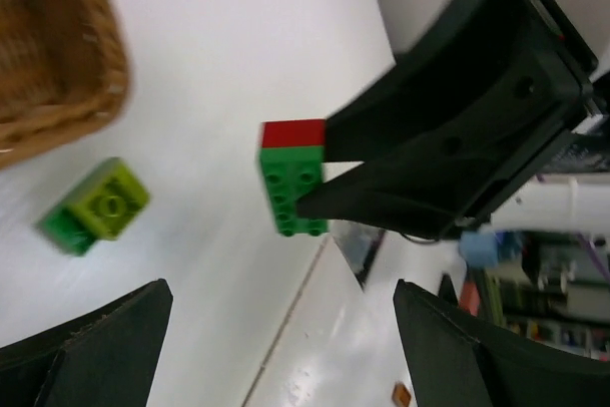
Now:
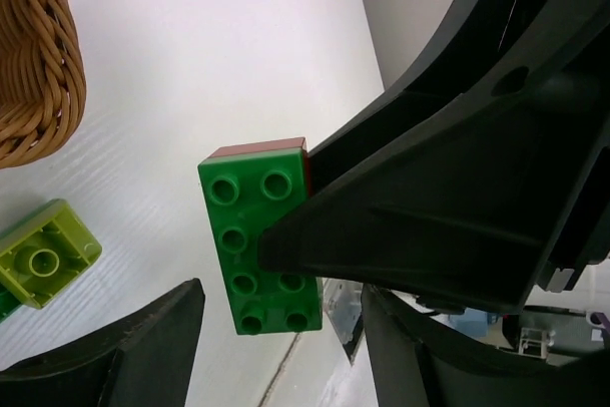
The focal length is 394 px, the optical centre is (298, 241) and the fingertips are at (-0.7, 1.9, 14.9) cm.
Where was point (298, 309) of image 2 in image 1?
[316, 227]
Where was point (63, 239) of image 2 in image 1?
[124, 188]
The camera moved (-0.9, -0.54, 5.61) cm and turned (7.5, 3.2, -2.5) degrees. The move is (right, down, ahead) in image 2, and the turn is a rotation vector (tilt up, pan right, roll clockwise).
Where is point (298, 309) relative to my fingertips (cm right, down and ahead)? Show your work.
In image 1: (316, 227)
Lens distortion: small
Corrected for the turn = (316, 227) rotated by (-7.5, -3.2, 2.5) degrees = (293, 279)
Shift in y = 279 - 309 = -30 px
Pixels from centre = 279 - 241 = 38 px
Depth = (focal length * move down - pixels from centre * move ahead) / shift = (394 * (-0.54) - 38 * 5.61) / (-30) = (-212.76 - 213.18) / (-30) = -425.94 / (-30) = 14.2 cm
Right of the camera = (x - centre x) * depth / focal length = (298 - 298) * 14.2 / 394 = 0.0 cm
Down from the camera = (y - centre y) * depth / focal length = (309 - 241) * 14.2 / 394 = 2.5 cm
Offset = (right, down, depth) - fingertips = (0.0, 2.5, 14.2) - (-0.7, 1.9, 14.9) = (0.7, 0.6, -0.7) cm
Between the fingers? yes
